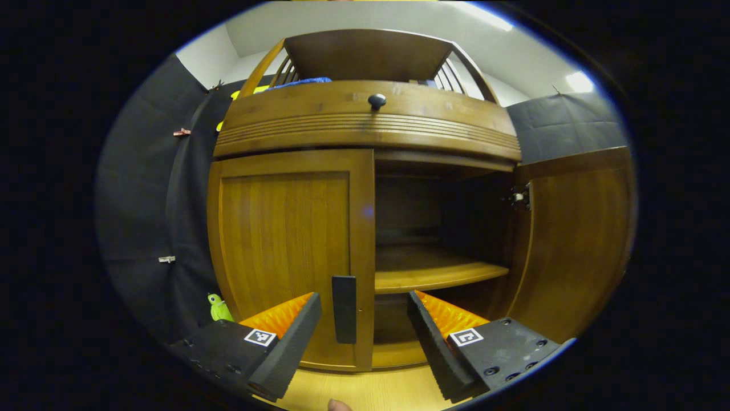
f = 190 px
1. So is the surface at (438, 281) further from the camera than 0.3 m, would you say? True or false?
false
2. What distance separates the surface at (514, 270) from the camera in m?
I'd estimate 0.209 m.
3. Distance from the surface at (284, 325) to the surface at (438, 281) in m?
Straight line: 0.201 m.
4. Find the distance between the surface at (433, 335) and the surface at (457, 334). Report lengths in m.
Straight line: 0.014 m.
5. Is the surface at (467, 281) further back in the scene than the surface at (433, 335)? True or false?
true
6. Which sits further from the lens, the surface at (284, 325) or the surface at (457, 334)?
The surface at (284, 325) is the farther one.
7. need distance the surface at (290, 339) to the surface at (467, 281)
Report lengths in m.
Roughly 0.238 m.
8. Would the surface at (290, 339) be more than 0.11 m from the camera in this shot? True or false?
false
